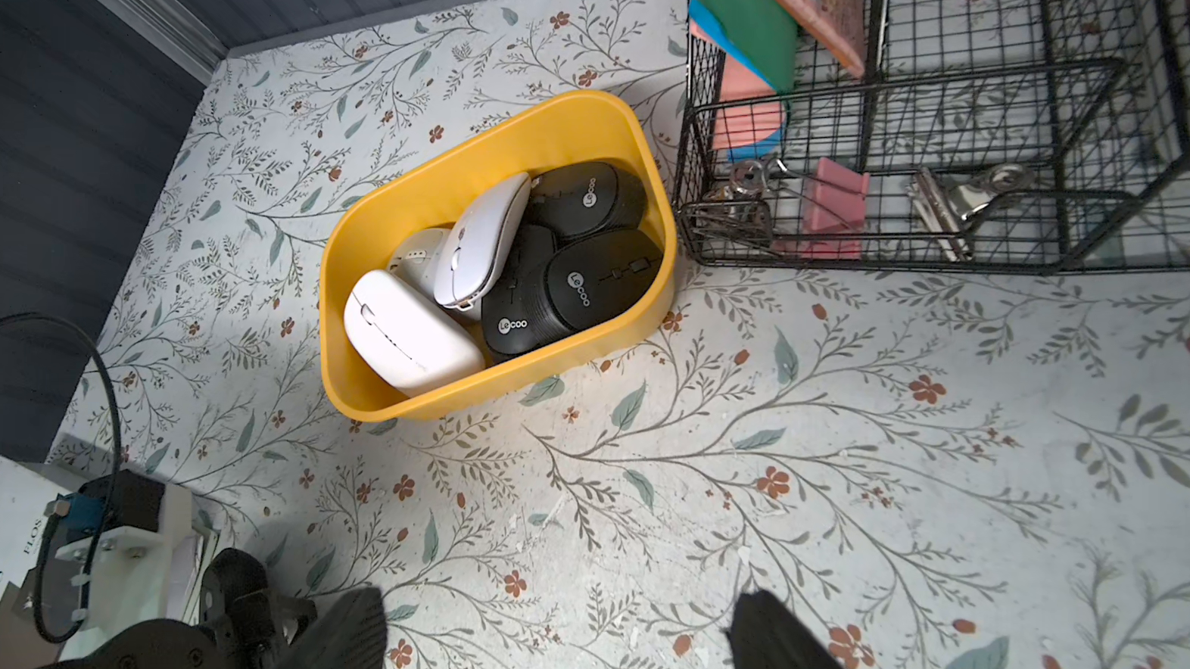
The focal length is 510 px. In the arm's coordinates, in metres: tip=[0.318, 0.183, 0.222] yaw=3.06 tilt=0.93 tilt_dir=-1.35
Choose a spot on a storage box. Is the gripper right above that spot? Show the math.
Storage box: pixel (526, 373)
Going straight down, the gripper lands at: (707, 582)
Error right in the image ≈ -0.091 m
Error up in the image ≈ 0.106 m
Image right, in the arm's axes = (cos(yaw), sin(yaw)) = (cos(3.06), sin(3.06)) = (-0.997, 0.082)
Image up, in the arm's axes = (-sin(yaw), cos(yaw)) = (-0.082, -0.997)
Move = error right × image right + error up × image up = -0.091 × (-0.997, 0.082) + 0.106 × (-0.082, -0.997) = (0.082, -0.113) m
Goal = tip + move = (0.318, 0.183) + (0.082, -0.113) = (0.400, 0.070) m
Distance to move = √(0.082² + (-0.113)²) = 0.140 m
Lined up (within 0.02 m)? 0.140 ≥ 0.02, so no
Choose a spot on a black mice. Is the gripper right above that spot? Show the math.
Black mice: pixel (596, 282)
Going straight down, the gripper lands at: (707, 582)
Error right in the image ≈ -0.043 m
Error up in the image ≈ 0.152 m
Image right, in the arm's axes = (cos(yaw), sin(yaw)) = (cos(3.06), sin(3.06)) = (-0.997, 0.082)
Image up, in the arm's axes = (-sin(yaw), cos(yaw)) = (-0.082, -0.997)
Move = error right × image right + error up × image up = -0.043 × (-0.997, 0.082) + 0.152 × (-0.082, -0.997) = (0.030, -0.155) m
Goal = tip + move = (0.318, 0.183) + (0.030, -0.155) = (0.348, 0.028) m
Distance to move = √(0.030² + (-0.155)²) = 0.158 m
Lined up (within 0.02 m)? 0.158 ≥ 0.02, so no
